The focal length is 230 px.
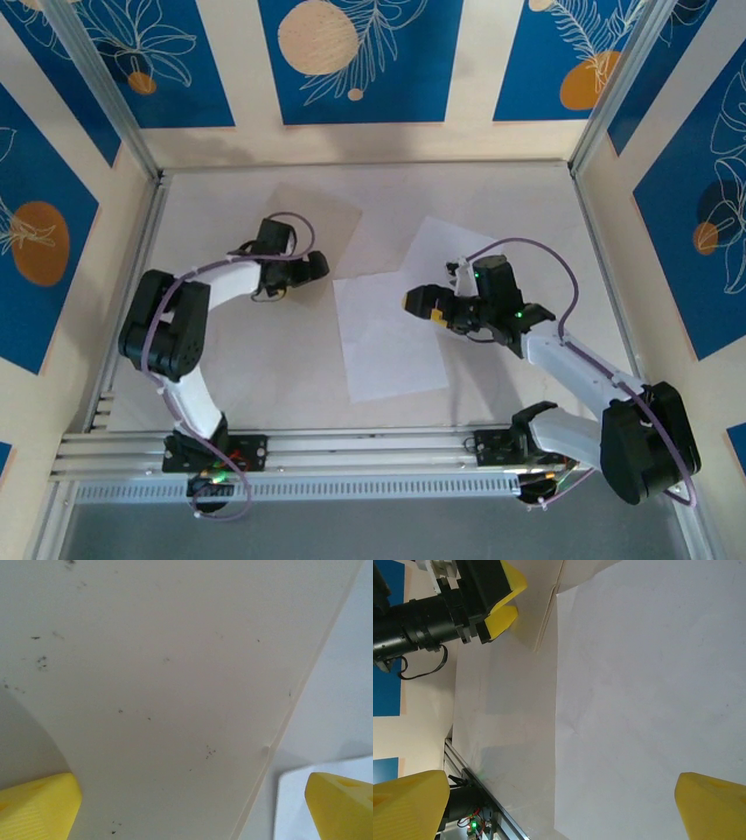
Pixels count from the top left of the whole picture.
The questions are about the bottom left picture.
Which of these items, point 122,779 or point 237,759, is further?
point 237,759

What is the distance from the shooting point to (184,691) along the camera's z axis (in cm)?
10.8

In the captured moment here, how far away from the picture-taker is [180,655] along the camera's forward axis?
10.6 cm

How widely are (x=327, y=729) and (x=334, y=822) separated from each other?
0.280 feet

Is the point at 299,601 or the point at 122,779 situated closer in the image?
the point at 122,779

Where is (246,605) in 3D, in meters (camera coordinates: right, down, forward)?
(0.031, -0.049, 0.119)

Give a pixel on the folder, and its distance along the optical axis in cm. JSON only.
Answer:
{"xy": [163, 676], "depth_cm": 10.4}

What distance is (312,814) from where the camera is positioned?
0.090 metres

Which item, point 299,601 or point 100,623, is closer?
point 100,623

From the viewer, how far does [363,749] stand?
164mm

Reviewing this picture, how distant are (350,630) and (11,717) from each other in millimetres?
193

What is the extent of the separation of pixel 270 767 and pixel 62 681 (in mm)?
115

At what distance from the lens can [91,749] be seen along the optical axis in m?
0.094

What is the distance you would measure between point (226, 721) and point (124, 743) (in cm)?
5.1

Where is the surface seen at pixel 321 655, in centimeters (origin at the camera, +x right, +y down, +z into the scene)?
(8.4, -2.8, 14.2)

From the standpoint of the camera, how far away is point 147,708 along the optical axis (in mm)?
102

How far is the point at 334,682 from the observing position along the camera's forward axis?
0.484 ft

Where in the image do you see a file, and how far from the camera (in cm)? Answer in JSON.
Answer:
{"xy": [294, 805], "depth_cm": 14.0}

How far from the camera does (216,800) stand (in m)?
0.119
